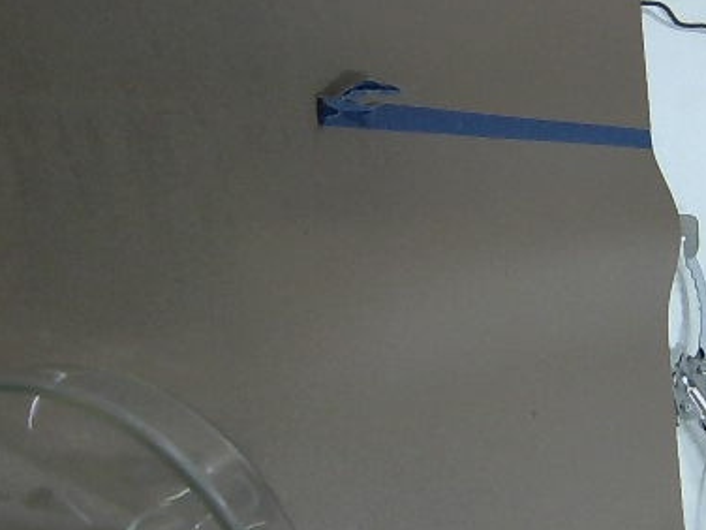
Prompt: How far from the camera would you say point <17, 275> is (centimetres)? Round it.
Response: 23 cm

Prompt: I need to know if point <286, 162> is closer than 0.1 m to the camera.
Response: nope

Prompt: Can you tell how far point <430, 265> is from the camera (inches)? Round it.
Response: 13 in

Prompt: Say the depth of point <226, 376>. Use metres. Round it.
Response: 0.27 m

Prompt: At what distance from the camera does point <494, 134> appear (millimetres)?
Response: 359 mm

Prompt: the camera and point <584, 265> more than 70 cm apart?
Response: nope

